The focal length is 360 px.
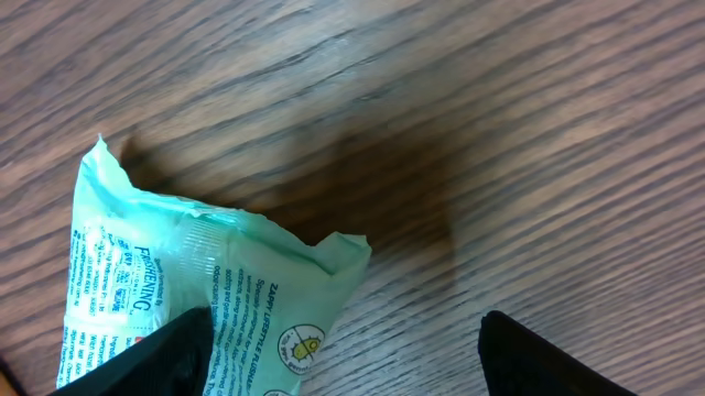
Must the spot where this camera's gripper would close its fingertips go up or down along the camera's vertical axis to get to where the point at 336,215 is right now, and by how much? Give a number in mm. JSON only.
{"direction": "up", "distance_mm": 29}

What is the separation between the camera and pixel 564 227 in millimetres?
110

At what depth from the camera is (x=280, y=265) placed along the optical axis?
0.09 metres

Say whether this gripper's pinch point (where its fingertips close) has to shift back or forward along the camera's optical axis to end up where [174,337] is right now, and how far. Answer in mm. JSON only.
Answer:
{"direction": "back", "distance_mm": 19}

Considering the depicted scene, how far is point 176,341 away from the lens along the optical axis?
76mm

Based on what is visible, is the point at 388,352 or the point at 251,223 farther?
the point at 388,352

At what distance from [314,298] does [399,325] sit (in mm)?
39

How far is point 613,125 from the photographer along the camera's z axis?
10.3 cm

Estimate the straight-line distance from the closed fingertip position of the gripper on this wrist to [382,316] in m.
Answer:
0.02

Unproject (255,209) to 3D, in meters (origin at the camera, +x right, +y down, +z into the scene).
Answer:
(-0.029, 0.004, 0.109)

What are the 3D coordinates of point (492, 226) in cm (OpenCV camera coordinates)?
(4.4, 0.9, 11.0)

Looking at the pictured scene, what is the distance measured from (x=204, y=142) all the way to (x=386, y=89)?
0.06 m

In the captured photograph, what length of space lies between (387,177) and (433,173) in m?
0.01

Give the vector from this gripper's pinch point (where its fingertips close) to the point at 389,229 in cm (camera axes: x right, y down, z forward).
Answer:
(1.2, -2.5, 1.5)

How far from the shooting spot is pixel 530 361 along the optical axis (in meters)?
0.07

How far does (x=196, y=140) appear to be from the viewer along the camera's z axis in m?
0.10

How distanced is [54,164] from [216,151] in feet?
0.16

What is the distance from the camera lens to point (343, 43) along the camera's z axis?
0.326ft

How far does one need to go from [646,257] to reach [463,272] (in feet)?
0.19

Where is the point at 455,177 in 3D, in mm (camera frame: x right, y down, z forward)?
(32, -6, 107)

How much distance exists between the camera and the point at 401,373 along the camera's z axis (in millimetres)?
120

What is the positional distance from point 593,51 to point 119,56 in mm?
134

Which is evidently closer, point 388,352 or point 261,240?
point 261,240

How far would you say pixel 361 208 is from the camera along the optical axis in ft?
0.36
